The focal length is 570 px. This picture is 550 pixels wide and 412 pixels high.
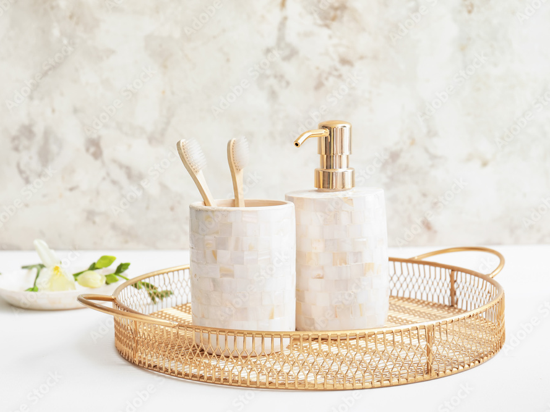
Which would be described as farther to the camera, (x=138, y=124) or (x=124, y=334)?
(x=138, y=124)

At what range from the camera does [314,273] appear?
55 cm

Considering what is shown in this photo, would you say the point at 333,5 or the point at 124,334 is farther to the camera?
the point at 333,5

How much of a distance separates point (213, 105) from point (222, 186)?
0.17 m

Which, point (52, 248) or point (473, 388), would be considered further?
point (52, 248)

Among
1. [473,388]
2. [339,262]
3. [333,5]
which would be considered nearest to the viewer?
[473,388]

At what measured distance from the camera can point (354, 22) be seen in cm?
114

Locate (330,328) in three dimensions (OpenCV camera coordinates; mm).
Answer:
(52, 117, 545)

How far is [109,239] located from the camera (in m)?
1.22

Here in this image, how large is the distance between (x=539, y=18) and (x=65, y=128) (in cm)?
98

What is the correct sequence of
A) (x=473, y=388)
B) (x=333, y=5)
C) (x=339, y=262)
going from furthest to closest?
1. (x=333, y=5)
2. (x=339, y=262)
3. (x=473, y=388)

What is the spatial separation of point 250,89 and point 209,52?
0.11 meters

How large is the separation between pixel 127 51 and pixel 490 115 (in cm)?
75

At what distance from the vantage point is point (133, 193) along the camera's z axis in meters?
1.20

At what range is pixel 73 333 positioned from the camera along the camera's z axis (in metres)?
0.62

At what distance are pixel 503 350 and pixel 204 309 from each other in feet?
0.94

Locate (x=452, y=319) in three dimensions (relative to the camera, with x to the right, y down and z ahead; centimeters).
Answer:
(15, 9, 47)

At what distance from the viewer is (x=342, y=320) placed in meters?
0.54

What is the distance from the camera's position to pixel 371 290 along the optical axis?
1.81 feet

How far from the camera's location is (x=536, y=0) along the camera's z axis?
114 cm

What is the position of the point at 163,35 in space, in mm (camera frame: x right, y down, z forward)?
(-221, -339, 1142)

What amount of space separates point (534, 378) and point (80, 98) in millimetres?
982

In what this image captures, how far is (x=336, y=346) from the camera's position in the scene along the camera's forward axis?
18.3 inches
